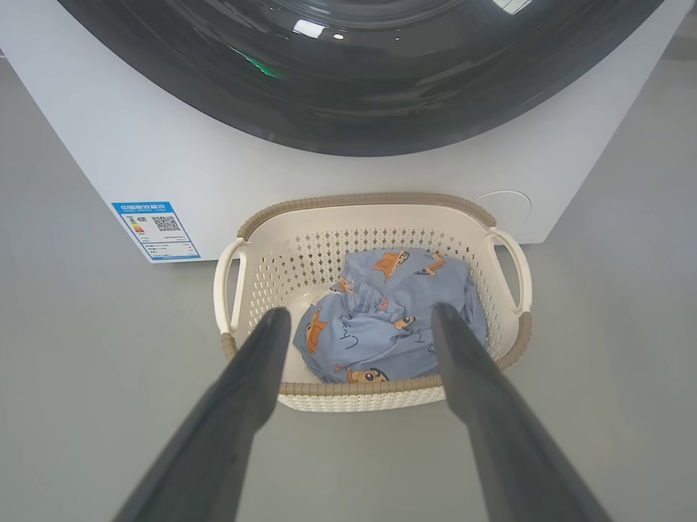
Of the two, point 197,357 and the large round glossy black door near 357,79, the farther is point 197,357.
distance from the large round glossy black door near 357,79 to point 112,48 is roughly 0.175 metres
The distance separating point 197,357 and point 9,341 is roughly 0.231 metres.
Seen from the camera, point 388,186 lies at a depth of 0.406 metres.
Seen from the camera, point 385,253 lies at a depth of 0.438 metres.
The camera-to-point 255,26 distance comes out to 0.266 metres.
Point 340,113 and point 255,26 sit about 0.087 metres from each other.
